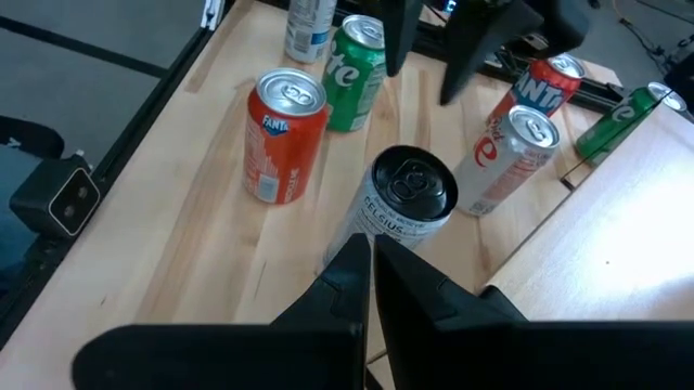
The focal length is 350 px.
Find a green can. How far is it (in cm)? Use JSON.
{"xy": [355, 66], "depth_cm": 35.2}
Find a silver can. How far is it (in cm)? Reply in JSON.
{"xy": [514, 147], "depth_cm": 32.7}
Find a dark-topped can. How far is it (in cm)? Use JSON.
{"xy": [403, 202], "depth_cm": 19.8}
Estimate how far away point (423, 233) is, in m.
0.203
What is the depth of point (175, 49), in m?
1.678
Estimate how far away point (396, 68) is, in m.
0.222
